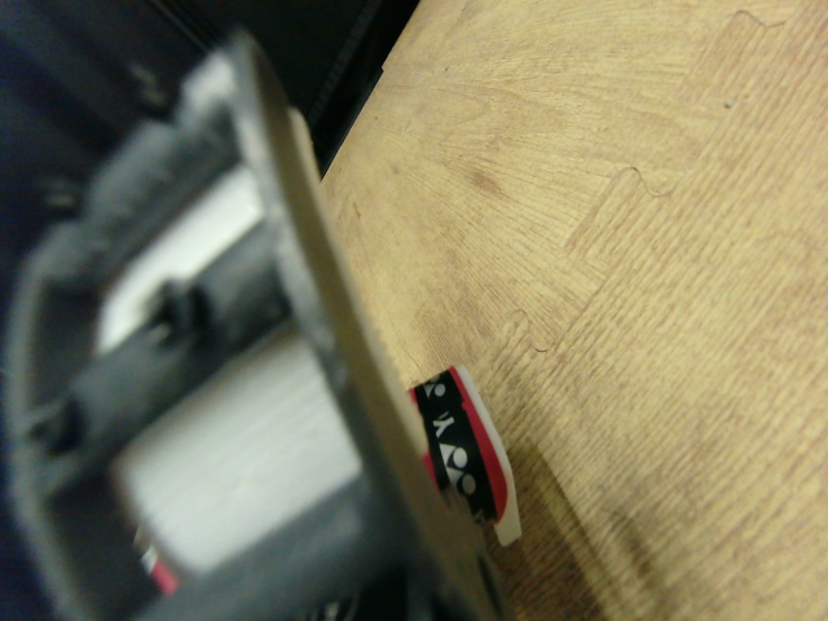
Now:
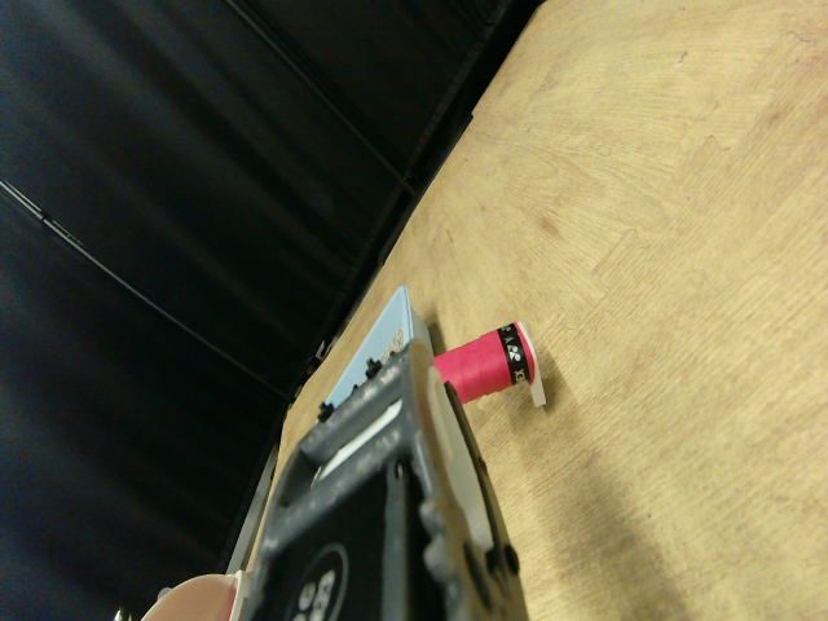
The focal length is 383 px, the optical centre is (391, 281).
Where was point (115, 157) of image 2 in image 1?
out of view
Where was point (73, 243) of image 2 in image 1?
out of view
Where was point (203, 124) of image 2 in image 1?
[19, 75]
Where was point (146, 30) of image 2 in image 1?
out of view
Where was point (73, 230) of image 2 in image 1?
out of view
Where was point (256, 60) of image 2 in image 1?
out of view
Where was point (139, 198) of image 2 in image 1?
out of view
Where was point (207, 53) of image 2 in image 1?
out of view
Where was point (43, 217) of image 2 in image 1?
out of view
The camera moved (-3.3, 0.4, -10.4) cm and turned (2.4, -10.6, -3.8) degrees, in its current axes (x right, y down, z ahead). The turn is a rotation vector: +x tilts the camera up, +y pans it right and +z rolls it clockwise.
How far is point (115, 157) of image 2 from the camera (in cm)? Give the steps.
In image 1: out of view, so can't triangulate
Depth by eye ≈ 64.3 cm
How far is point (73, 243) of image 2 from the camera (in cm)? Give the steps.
In image 1: out of view, so can't triangulate
Depth by eye ≈ 65.3 cm
